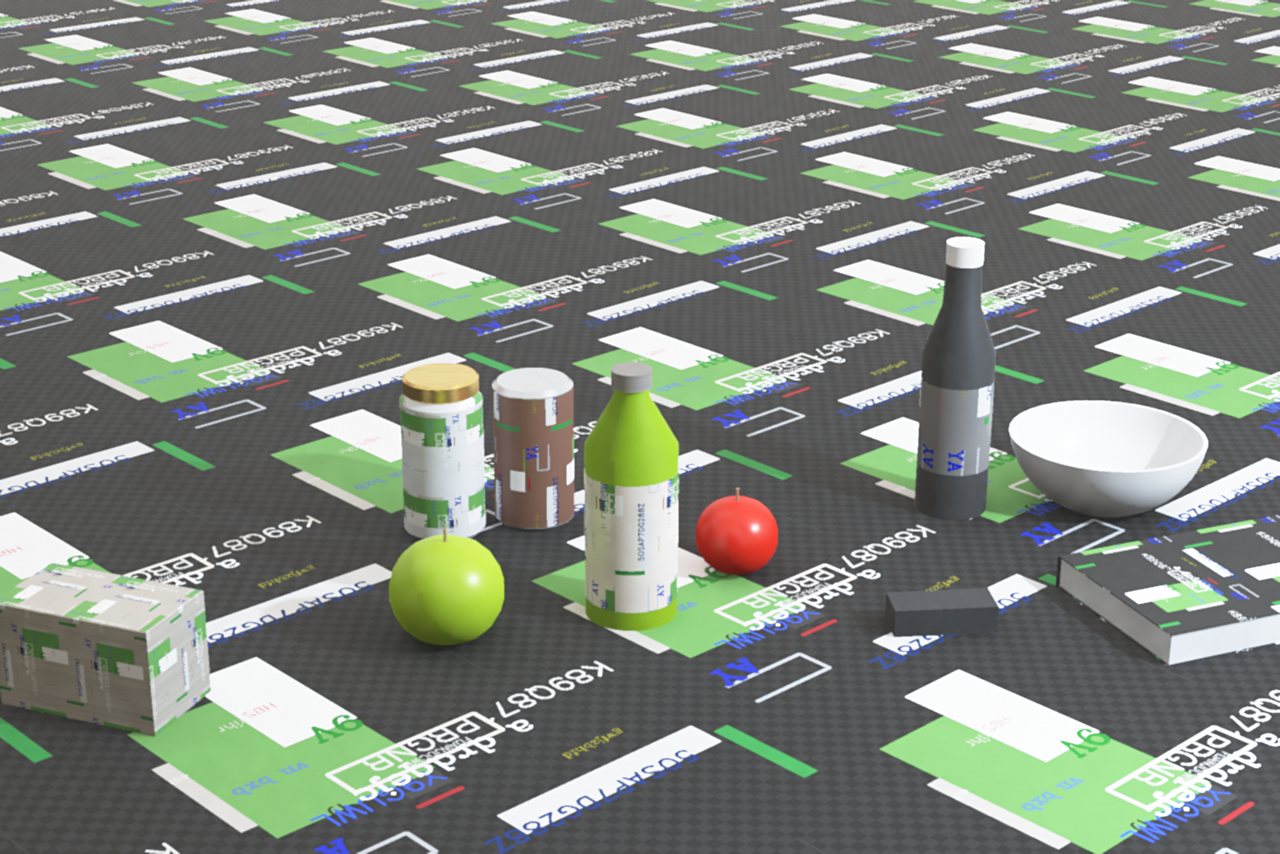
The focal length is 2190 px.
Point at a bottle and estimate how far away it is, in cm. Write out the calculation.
Position in the image: (631, 509)
Endpoints: (631, 362), (631, 630)
Size in the image = 630 - 362 = 268 px
Real size: about 20.1 cm
Distance = focal length * real size / size in the image = 2190 * 20.1 / 268 = 164.2 cm
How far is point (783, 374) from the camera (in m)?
2.15
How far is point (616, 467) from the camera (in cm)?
158.0
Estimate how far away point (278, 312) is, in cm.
232.7
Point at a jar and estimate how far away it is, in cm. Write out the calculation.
Position in the image: (442, 451)
Endpoints: (401, 452), (483, 450)
Size in the image = sqrt((483 - 401)^2 + (452 - 450)^2) = 82 px
Real size: about 6.5 cm
Distance = focal length * real size / size in the image = 2190 * 6.5 / 82 = 173.6 cm
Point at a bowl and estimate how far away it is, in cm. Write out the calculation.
Position in the image: (1108, 449)
Endpoints: (1014, 451), (1198, 467)
Size in the image = sqrt((1198 - 1014)^2 + (467 - 451)^2) = 185 px
Real size: about 14.9 cm
Distance = focal length * real size / size in the image = 2190 * 14.9 / 185 = 176.4 cm
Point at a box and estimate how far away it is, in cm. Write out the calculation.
Position in the image: (103, 648)
Endpoints: (90, 722), (118, 575)
Size in the image = sqrt((118 - 90)^2 + (722 - 575)^2) = 150 px
Real size: about 10.3 cm
Distance = focal length * real size / size in the image = 2190 * 10.3 / 150 = 150.4 cm
